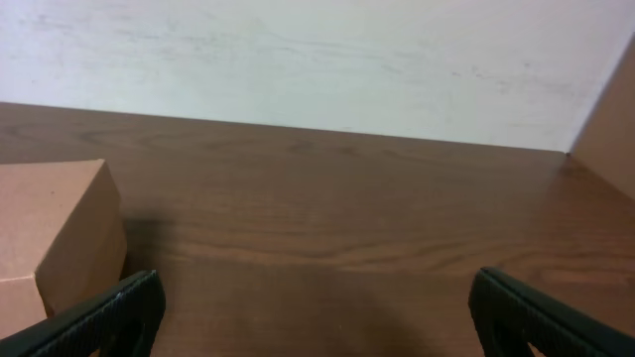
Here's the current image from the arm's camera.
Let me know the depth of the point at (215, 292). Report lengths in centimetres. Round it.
29
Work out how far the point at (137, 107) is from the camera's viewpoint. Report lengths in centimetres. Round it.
58
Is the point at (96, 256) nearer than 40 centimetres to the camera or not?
yep
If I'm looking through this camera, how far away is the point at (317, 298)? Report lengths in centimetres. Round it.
29
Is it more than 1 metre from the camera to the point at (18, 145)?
nope
